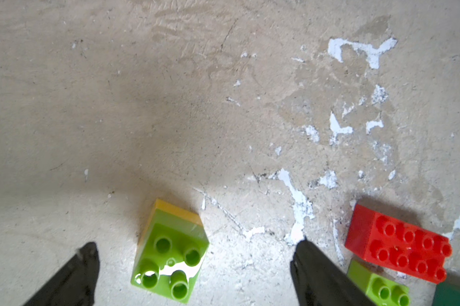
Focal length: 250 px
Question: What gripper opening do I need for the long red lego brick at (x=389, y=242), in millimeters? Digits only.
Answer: 31

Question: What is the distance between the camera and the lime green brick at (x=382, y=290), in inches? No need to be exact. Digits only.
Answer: 6

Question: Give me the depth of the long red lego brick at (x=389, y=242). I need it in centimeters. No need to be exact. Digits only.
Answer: 17

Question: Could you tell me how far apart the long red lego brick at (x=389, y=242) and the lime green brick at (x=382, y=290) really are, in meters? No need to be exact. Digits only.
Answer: 0.03

